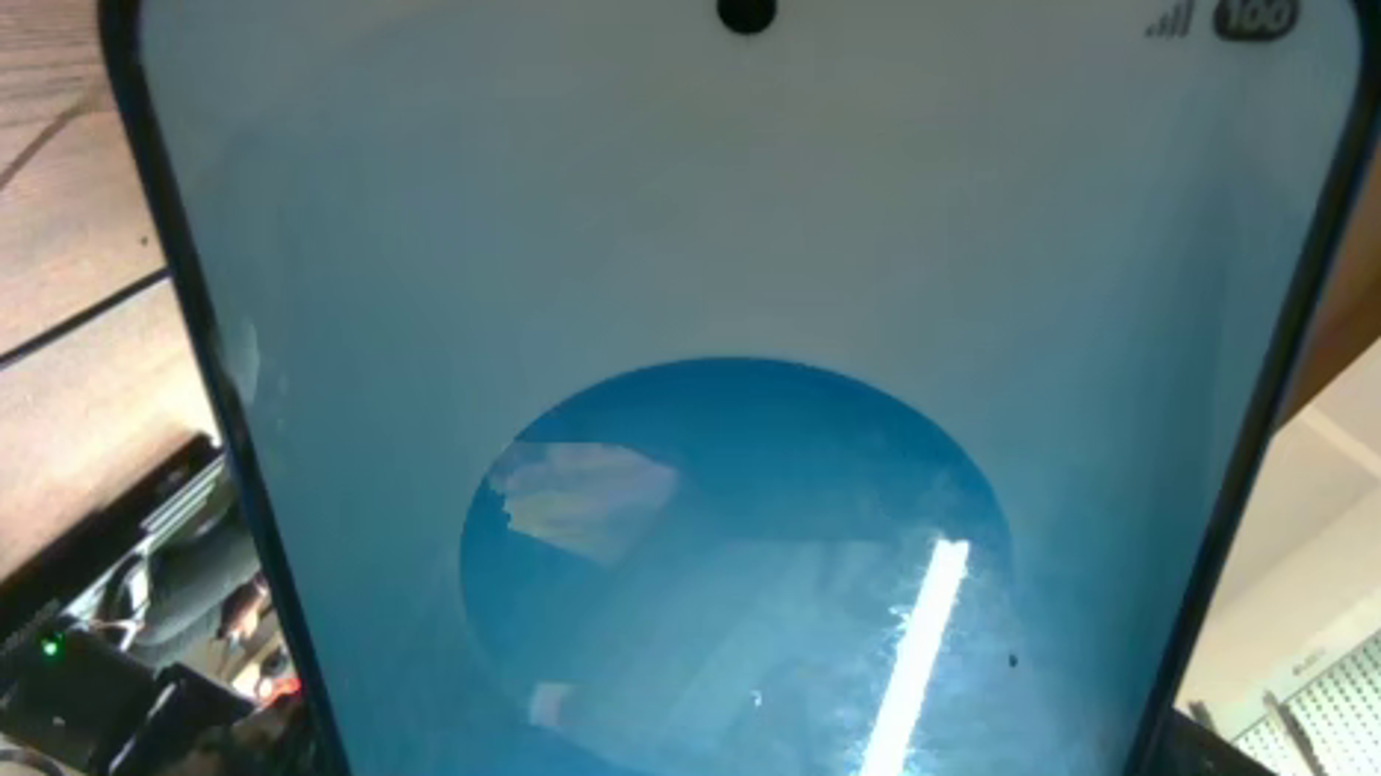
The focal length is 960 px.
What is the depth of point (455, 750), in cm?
9.4
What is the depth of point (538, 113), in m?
0.066
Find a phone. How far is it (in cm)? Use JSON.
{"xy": [745, 231], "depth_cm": 7.0}
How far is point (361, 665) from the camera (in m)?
0.089
